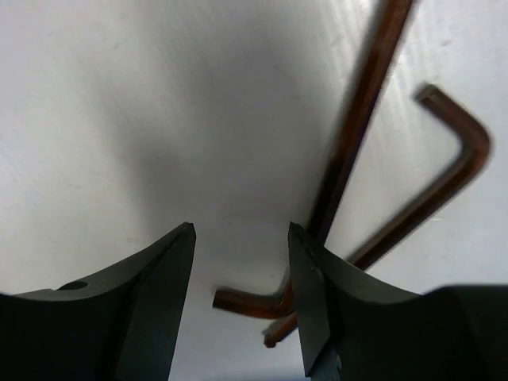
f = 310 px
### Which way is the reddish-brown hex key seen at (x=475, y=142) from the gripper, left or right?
The side of the gripper that the reddish-brown hex key seen at (x=475, y=142) is on is the right.

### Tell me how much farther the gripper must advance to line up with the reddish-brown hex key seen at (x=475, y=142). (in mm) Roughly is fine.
Along the gripper's pointing direction, the reddish-brown hex key seen at (x=475, y=142) lies ahead of the fingertips by 10 mm.

